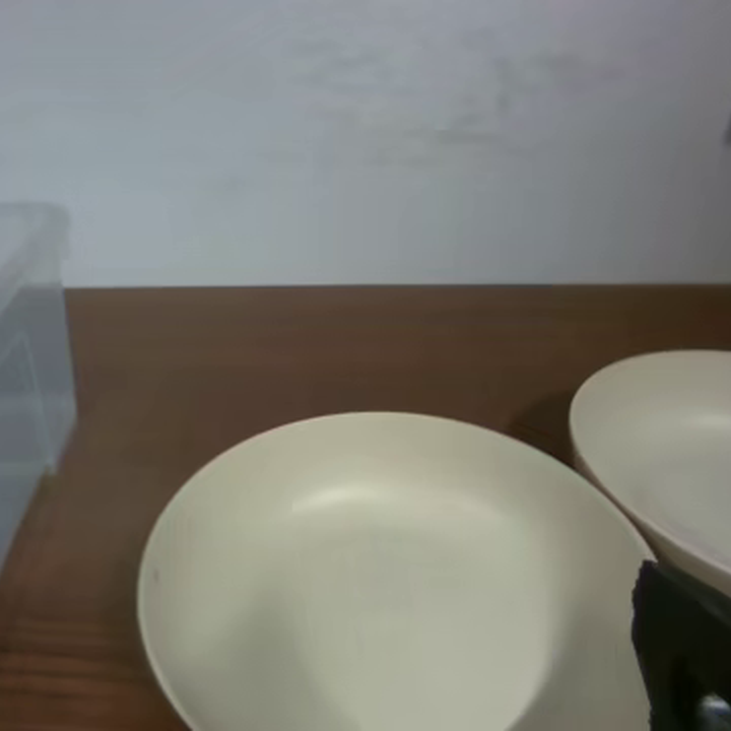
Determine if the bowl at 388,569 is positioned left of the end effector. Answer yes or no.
no
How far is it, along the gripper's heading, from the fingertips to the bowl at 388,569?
~177 millimetres
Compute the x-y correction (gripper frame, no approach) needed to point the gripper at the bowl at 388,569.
right: 48 millimetres, down: 151 millimetres
